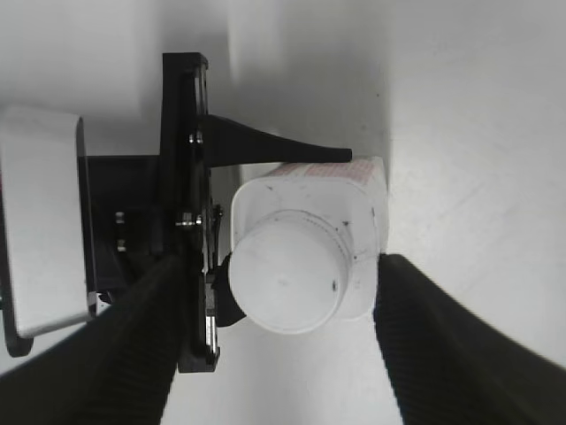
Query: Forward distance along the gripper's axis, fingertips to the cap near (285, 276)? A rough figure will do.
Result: 13mm.
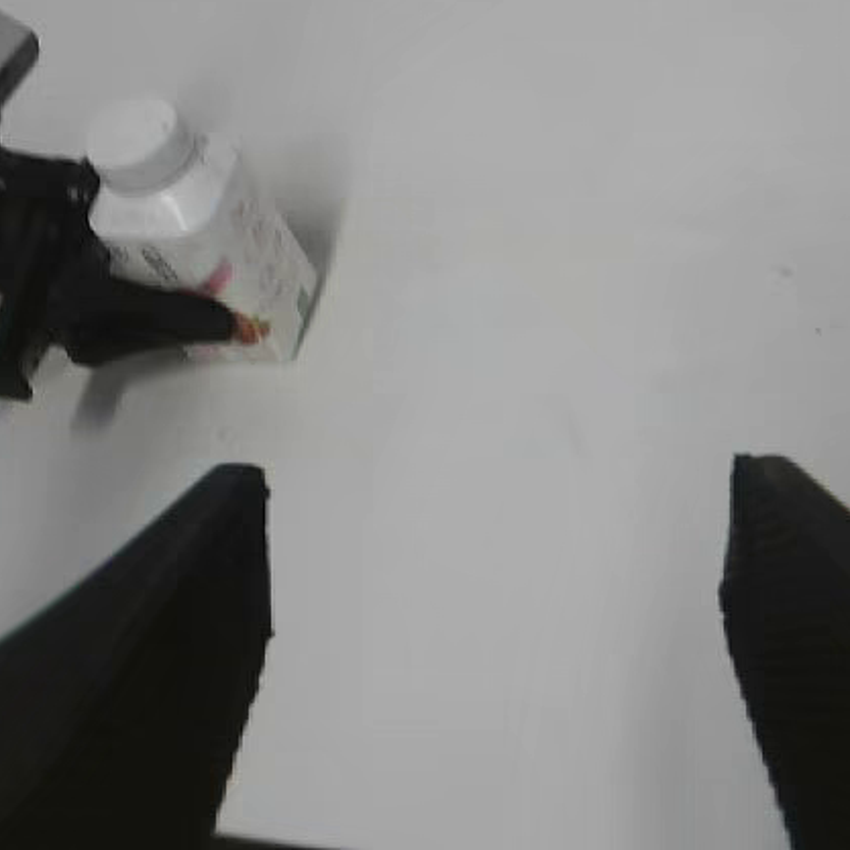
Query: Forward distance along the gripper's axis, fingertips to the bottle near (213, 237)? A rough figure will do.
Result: 288mm.
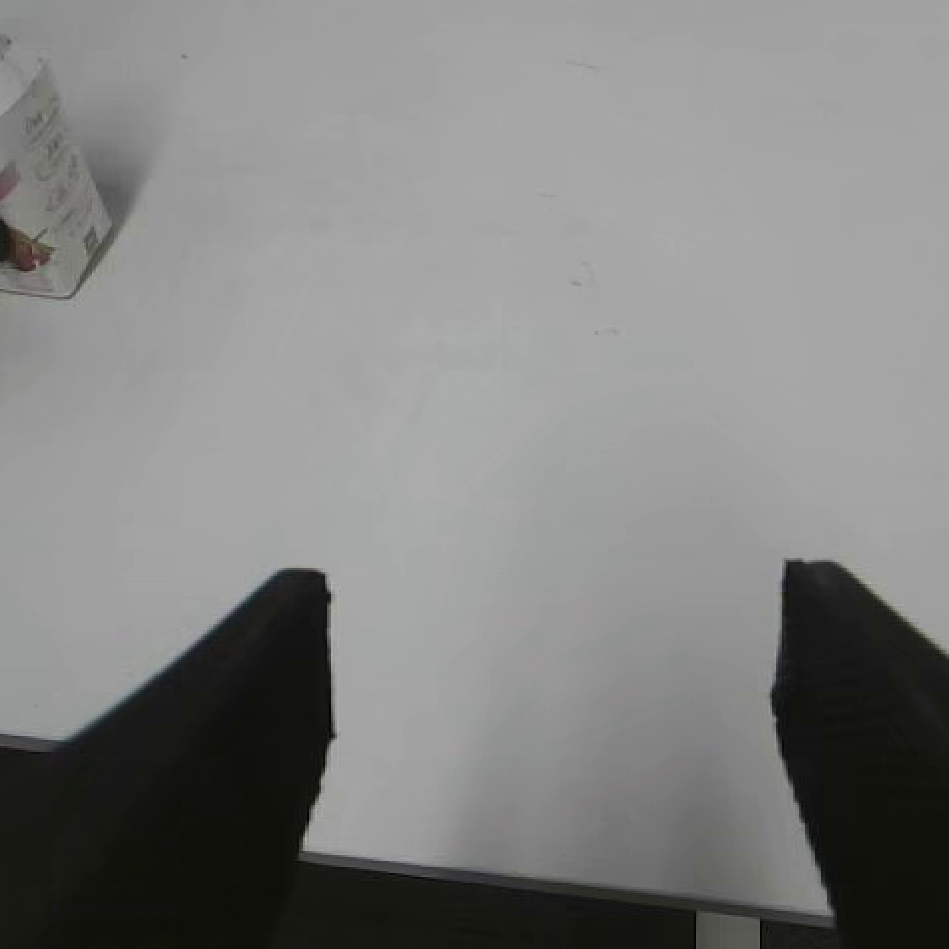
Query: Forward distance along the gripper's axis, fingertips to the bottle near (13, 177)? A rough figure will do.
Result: 306mm.
